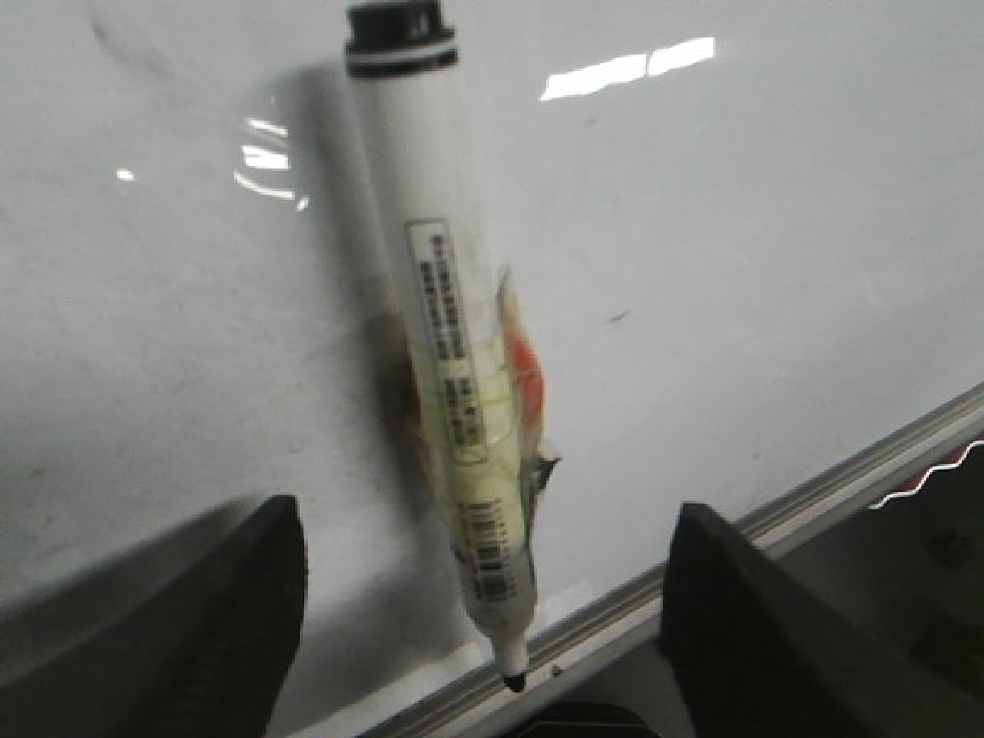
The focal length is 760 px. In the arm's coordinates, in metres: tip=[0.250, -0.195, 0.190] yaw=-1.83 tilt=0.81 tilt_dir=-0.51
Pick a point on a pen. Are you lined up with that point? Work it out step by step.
Pen: pixel (438, 308)
Spot straight below the gripper: (413, 590)
Offset right in the picture: about -0.012 m (measured in the arm's xy plane; from this camera angle, the point appears right of the landing spot)
Offset up in the picture: about 0.035 m
Picture right, in the arm's axes = (cos(yaw), sin(yaw)) = (cos(-1.83), sin(-1.83)) = (-0.256, -0.967)
Picture up, in the arm's axes = (-sin(yaw), cos(yaw)) = (0.967, -0.256)
Move = offset right * picture right + offset up * picture up = -0.012 * (-0.256, -0.967) + 0.035 * (0.967, -0.256) = (0.037, 0.003) m
Target = tip + move = (0.250, -0.195) + (0.037, 0.003) = (0.287, -0.192) m
Distance to move = sqrt(0.037^2 + 0.003^2) = 0.037 m
Lined up (within 0.02 m)? 0.037 >= 0.02, so no
